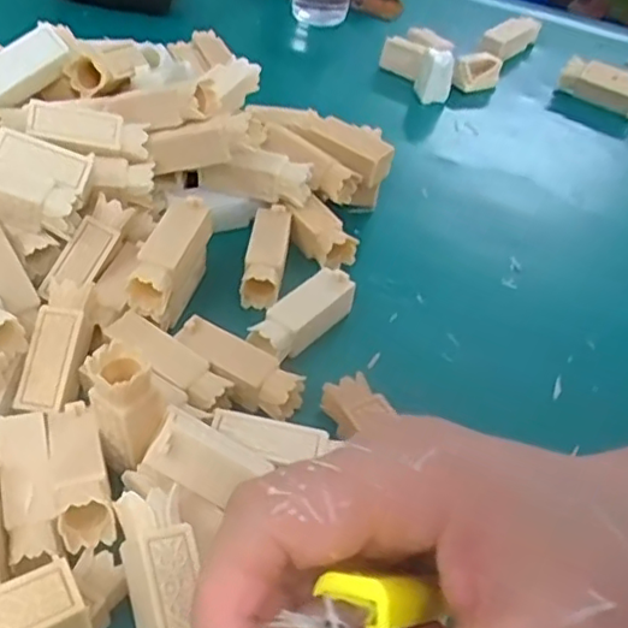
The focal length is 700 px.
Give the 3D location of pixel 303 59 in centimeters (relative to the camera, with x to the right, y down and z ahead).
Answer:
(-1.0, -20.4, 57.7)

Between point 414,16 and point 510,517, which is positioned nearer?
point 510,517

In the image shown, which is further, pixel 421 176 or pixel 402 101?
pixel 402 101

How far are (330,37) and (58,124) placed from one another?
0.321 metres

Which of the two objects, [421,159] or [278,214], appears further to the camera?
[421,159]

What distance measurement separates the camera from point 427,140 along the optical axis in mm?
482

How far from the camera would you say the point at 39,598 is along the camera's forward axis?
0.202 m

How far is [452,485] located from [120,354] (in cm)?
15.1

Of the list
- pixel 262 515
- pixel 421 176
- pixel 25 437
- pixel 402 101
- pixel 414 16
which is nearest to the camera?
pixel 262 515

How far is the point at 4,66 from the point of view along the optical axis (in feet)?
1.159

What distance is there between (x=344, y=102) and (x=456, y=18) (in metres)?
0.181

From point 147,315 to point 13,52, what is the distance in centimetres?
16.2

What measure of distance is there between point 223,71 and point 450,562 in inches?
13.21

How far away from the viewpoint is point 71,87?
378 millimetres

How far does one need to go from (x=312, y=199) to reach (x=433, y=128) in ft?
0.496

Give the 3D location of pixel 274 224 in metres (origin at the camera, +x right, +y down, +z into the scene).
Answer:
(-0.022, -0.048, 0.379)

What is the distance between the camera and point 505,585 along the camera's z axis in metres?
0.138

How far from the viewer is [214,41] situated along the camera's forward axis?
1.679 feet

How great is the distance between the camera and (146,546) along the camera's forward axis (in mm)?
222

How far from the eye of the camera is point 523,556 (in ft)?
0.457

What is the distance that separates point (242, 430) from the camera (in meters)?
0.281

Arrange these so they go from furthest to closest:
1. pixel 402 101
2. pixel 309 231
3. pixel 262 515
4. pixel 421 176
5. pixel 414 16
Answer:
pixel 414 16 → pixel 402 101 → pixel 421 176 → pixel 309 231 → pixel 262 515

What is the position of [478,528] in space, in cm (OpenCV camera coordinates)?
(3.2, 4.3, 14.0)
